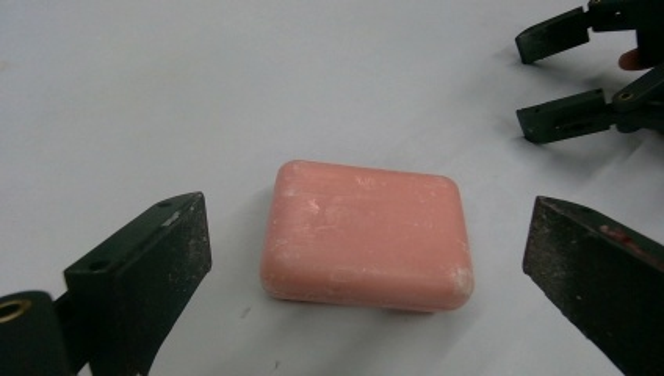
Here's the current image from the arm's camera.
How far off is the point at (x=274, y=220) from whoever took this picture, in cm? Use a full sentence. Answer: From where the picture was taken, the point at (x=274, y=220) is about 12.4 centimetres away.
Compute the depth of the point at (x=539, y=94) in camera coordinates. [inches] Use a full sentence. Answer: The z-distance from the camera to the point at (x=539, y=94) is 8.9 inches.
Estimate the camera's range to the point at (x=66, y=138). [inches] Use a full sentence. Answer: The z-distance from the camera to the point at (x=66, y=138) is 6.6 inches.
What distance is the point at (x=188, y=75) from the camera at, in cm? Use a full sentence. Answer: The distance between the lens and the point at (x=188, y=75) is 20.1 centimetres.
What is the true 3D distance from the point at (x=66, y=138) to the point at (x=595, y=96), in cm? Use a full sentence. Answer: The point at (x=66, y=138) and the point at (x=595, y=96) sit about 26.3 centimetres from each other.
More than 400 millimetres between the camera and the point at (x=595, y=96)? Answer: No.
